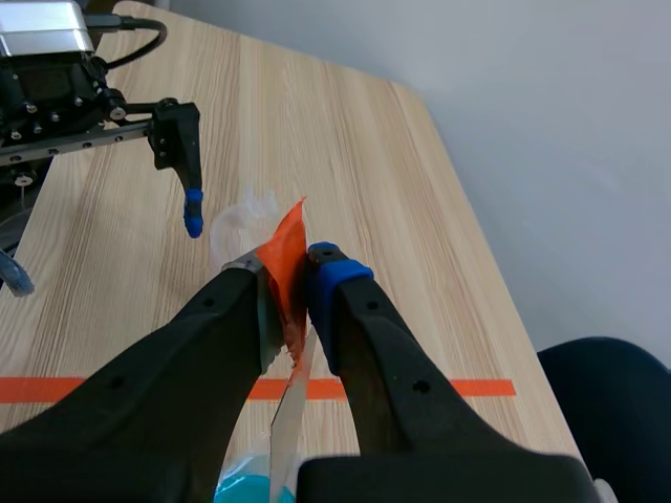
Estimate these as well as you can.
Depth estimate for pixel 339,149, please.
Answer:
65.3 centimetres, roughly.
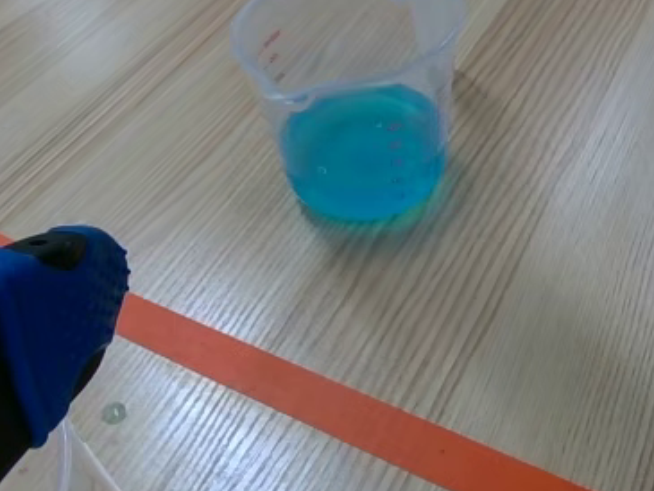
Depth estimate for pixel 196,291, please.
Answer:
31.0 centimetres, roughly.
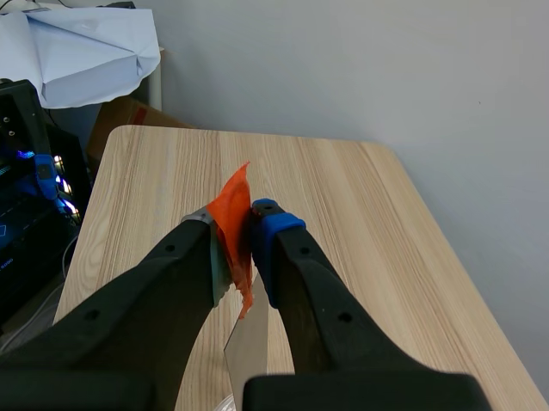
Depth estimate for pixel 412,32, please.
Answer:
61.1 centimetres, roughly.
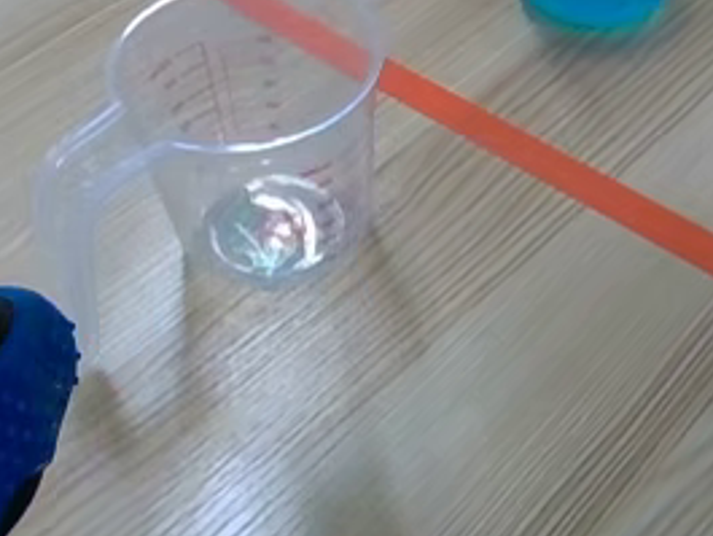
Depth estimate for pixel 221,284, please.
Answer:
41.0 centimetres, roughly.
